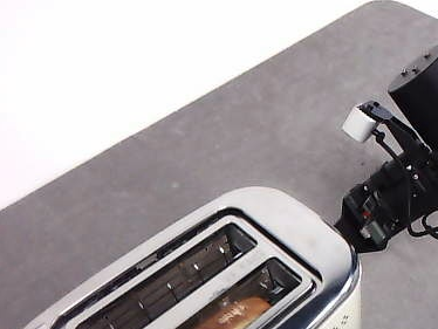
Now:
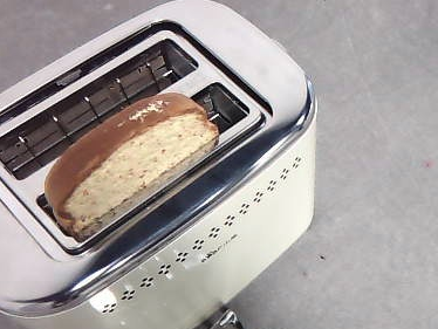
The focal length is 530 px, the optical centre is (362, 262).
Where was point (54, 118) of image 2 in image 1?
[132, 297]
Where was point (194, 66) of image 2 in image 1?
[254, 243]
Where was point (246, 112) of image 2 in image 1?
[299, 281]
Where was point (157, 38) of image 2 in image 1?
[222, 222]
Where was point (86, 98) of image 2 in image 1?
[160, 277]
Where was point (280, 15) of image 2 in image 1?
[323, 180]
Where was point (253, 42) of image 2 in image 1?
[303, 219]
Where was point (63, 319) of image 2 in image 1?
out of view
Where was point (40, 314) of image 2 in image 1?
out of view
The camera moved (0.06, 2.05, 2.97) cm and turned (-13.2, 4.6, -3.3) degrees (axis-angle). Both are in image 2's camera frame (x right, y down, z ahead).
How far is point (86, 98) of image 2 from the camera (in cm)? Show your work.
Same point in image 1: (160, 277)
Lens distortion: small
Corrected for the turn = (160, 277) rotated by (13.2, -4.6, 3.3) degrees = (107, 138)
Parallax in y = 138 - 98 = 40 px
Pixels from centre = 138 - 262 = -124 px
Depth = (focal length * move down - pixels from centre * move ahead) / parallax = (530 * 2.05 - (-124) * 2.97) / 40 = (1086.5 - (-368.28)) / 40 = 1454.78 / 40 = 36.4 cm
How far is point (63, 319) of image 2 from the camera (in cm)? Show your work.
Same point in image 1: out of view, so can't triangulate
Estimated depth ≈ 32.0 cm
